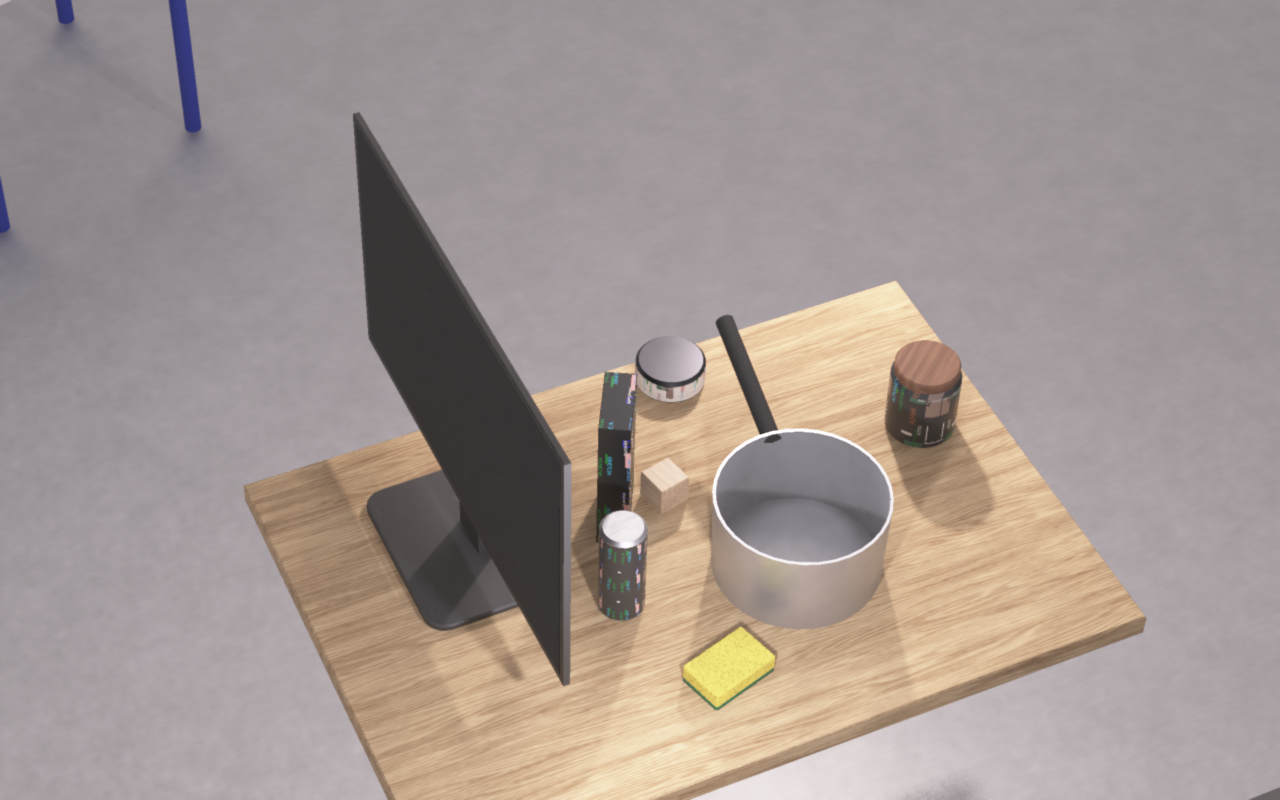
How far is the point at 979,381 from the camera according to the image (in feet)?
13.90

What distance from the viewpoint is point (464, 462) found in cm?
297.1

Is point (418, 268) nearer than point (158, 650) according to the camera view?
Yes

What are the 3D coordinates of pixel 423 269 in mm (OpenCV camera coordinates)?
(-229, -138, 2884)

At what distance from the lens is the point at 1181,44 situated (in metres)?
4.82

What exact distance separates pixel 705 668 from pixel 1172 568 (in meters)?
1.25

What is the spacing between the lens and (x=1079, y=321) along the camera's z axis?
4334 mm

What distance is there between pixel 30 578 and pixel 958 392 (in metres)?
1.48

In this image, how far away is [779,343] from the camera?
3333 millimetres

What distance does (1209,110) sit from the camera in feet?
15.41

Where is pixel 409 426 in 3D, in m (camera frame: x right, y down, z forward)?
(-0.351, 0.040, 4.145)

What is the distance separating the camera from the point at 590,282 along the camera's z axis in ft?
14.34

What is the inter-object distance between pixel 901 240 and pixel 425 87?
34.51 inches

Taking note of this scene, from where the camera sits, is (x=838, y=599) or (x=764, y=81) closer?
(x=838, y=599)

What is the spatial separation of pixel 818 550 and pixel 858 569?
0.419 feet

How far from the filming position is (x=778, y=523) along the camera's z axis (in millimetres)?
3127

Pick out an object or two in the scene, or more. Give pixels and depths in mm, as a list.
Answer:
- can [670, 369]: 3249 mm
- monitor [473, 428]: 2891 mm
